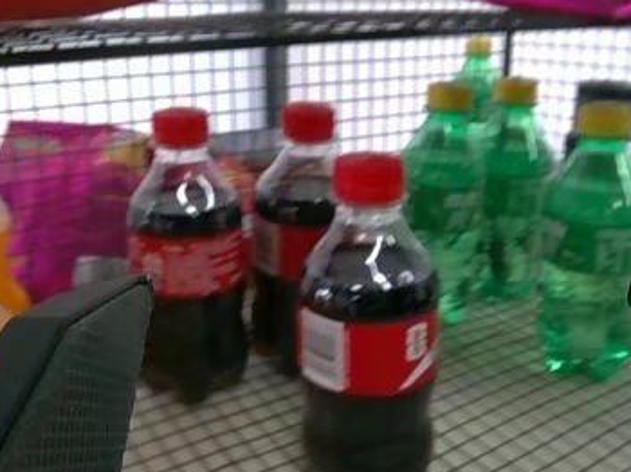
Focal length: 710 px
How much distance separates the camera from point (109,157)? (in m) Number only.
0.493

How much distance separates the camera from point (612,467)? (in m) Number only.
0.338

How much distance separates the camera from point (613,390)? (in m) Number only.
0.402

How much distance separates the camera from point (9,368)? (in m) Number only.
0.070

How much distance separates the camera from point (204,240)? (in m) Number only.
0.351

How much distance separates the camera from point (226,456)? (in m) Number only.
0.346

